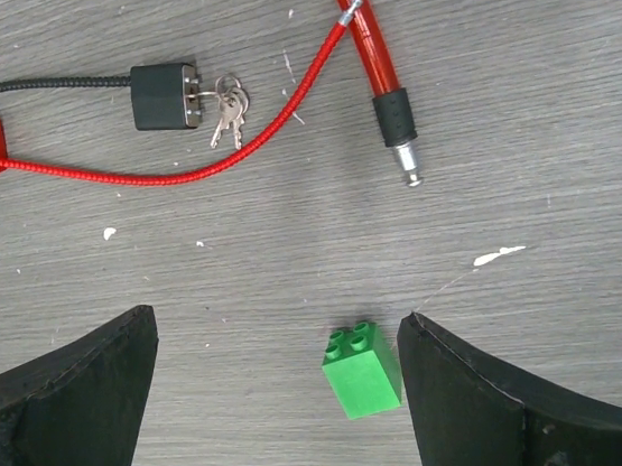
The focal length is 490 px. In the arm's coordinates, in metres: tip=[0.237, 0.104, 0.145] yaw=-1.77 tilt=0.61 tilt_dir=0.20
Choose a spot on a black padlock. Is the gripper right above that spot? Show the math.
Black padlock: at (166, 95)
Spot straight below the gripper: (342, 219)
Error right in the picture: about -0.091 m
Error up in the picture: about 0.064 m
Picture right, in the arm's axes = (cos(yaw), sin(yaw)) = (cos(-1.77), sin(-1.77)) = (-0.198, -0.980)
Picture up, in the arm's axes = (-sin(yaw), cos(yaw)) = (0.980, -0.198)
Move = error right * picture right + error up * picture up = -0.091 * (-0.198, -0.980) + 0.064 * (0.980, -0.198) = (0.081, 0.077) m
New position = tip + move = (0.237, 0.104) + (0.081, 0.077) = (0.318, 0.181) m
Length of the move = sqrt(0.081^2 + 0.077^2) = 0.112 m
Lined up (within 0.02 m)? 0.112 >= 0.02, so no
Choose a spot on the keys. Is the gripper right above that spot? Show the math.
Keys: at (229, 105)
Spot straight below the gripper: (342, 219)
Error right in the picture: about -0.063 m
Error up in the picture: about 0.060 m
Picture right, in the arm's axes = (cos(yaw), sin(yaw)) = (cos(-1.77), sin(-1.77)) = (-0.198, -0.980)
Picture up, in the arm's axes = (-sin(yaw), cos(yaw)) = (0.980, -0.198)
Move = error right * picture right + error up * picture up = -0.063 * (-0.198, -0.980) + 0.060 * (0.980, -0.198) = (0.071, 0.050) m
New position = tip + move = (0.237, 0.104) + (0.071, 0.050) = (0.308, 0.154) m
Length of the move = sqrt(0.071^2 + 0.050^2) = 0.087 m
Lined up (within 0.02 m)? 0.087 >= 0.02, so no
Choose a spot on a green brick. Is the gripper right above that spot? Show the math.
Green brick: at (362, 366)
Spot straight below the gripper: (342, 219)
Error right in the picture: about 0.019 m
Error up in the picture: about -0.076 m
Picture right, in the arm's axes = (cos(yaw), sin(yaw)) = (cos(-1.77), sin(-1.77)) = (-0.198, -0.980)
Picture up, in the arm's axes = (-sin(yaw), cos(yaw)) = (0.980, -0.198)
Move = error right * picture right + error up * picture up = 0.019 * (-0.198, -0.980) + (-0.076) * (0.980, -0.198) = (-0.078, -0.004) m
New position = tip + move = (0.237, 0.104) + (-0.078, -0.004) = (0.159, 0.100) m
Length of the move = sqrt((-0.078)^2 + (-0.004)^2) = 0.078 m
Lined up (within 0.02 m)? 0.078 >= 0.02, so no
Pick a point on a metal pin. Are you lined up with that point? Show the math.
Metal pin: at (407, 160)
Spot straight below the gripper: (342, 219)
Error right in the picture: about 0.033 m
Error up in the picture: about 0.035 m
Picture right, in the arm's axes = (cos(yaw), sin(yaw)) = (cos(-1.77), sin(-1.77)) = (-0.198, -0.980)
Picture up, in the arm's axes = (-sin(yaw), cos(yaw)) = (0.980, -0.198)
Move = error right * picture right + error up * picture up = 0.033 * (-0.198, -0.980) + 0.035 * (0.980, -0.198) = (0.028, -0.039) m
New position = tip + move = (0.237, 0.104) + (0.028, -0.039) = (0.265, 0.065) m
Length of the move = sqrt(0.028^2 + (-0.039)^2) = 0.048 m
Lined up (within 0.02 m)? 0.048 >= 0.02, so no
